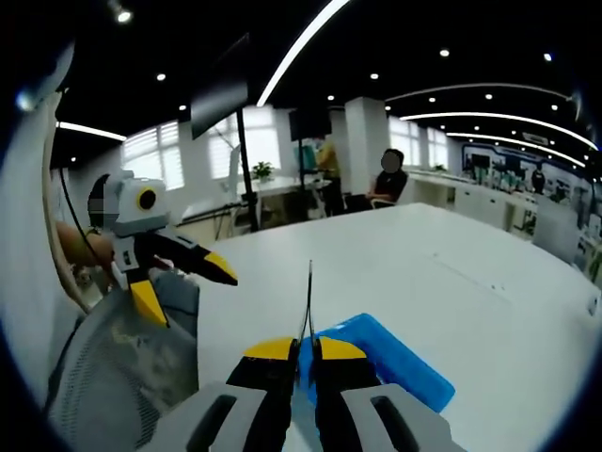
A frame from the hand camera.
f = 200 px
Depth estimate for pixel x=353, y=115, please.
(a) 1.77 m (b) 3.40 m
b
Pixel x=289, y=213 vs pixel x=259, y=116: is the first one farther from the camera?
(a) No (b) Yes
a
What depth does the camera see pixel x=212, y=237 at?
(a) 2.83 m (b) 5.75 m (c) 4.04 m
a
What distance is pixel x=400, y=170 from the camera at?
(a) 2.93 m (b) 1.18 m (c) 4.61 m (d) 1.86 m
d
distance camera pixel x=148, y=345
(a) 0.18 m (b) 0.08 m (c) 0.39 m (d) 0.84 m
a
depth from camera for pixel x=391, y=342
(a) 0.20 m (b) 0.84 m (c) 1.73 m (d) 0.41 m
a
What distance is there between pixel x=212, y=237 and pixel x=353, y=115?
(a) 2.49 m (b) 3.55 m
b
What is the direct line distance between pixel x=400, y=170 and pixel x=259, y=116?
(a) 0.35 m (b) 0.73 m (c) 3.26 m (d) 1.55 m
c
